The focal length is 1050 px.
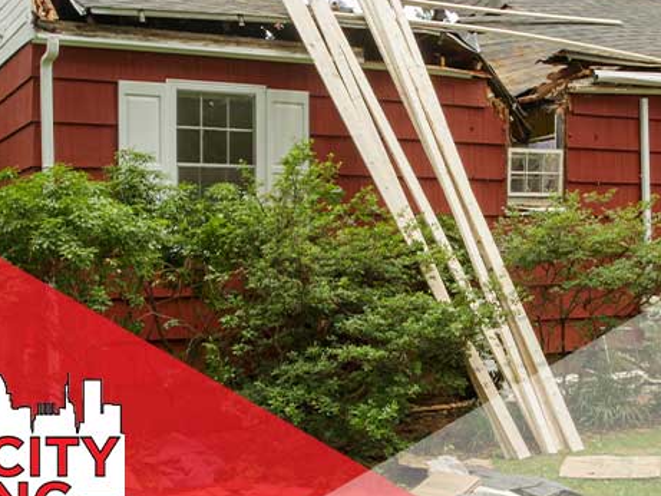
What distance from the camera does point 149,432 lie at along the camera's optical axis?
6989 mm

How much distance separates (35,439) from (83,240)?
119cm

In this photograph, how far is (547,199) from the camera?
955cm

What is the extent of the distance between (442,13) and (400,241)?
663 cm

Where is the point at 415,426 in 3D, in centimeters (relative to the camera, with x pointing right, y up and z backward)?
(60, -126, -745)

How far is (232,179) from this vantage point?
8.35m

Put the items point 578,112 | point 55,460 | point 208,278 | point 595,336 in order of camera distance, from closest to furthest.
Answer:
point 55,460 → point 208,278 → point 595,336 → point 578,112

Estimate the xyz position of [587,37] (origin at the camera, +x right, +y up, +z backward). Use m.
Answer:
(2.93, 2.40, -11.76)

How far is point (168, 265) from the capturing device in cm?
714

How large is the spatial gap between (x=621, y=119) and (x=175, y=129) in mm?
4566

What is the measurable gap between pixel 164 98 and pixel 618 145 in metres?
4.61

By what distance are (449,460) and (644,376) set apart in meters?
2.50

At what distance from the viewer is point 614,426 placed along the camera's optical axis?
747 cm

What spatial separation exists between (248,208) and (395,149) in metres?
1.26

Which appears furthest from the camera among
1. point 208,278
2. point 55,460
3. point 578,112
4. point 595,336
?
point 578,112

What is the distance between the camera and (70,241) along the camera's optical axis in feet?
20.5

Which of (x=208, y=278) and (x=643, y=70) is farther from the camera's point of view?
(x=643, y=70)

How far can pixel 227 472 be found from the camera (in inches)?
248

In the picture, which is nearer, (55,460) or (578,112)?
(55,460)

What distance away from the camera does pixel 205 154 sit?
826 centimetres

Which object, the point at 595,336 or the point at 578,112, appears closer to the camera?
the point at 595,336

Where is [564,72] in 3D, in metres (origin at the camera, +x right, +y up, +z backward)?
(2.27, 1.71, -10.05)

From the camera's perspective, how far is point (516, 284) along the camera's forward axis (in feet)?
26.4
